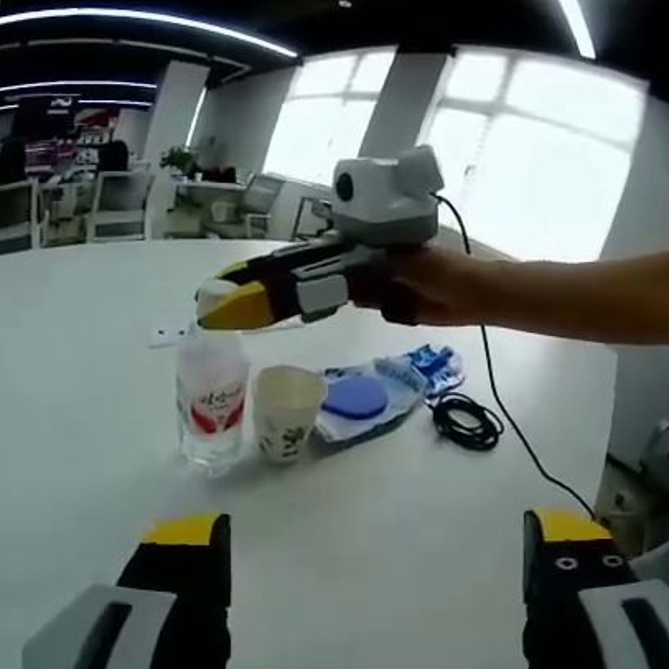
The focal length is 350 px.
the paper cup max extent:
9.5 cm
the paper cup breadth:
5.8 cm
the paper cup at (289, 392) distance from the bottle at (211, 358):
10.0 cm
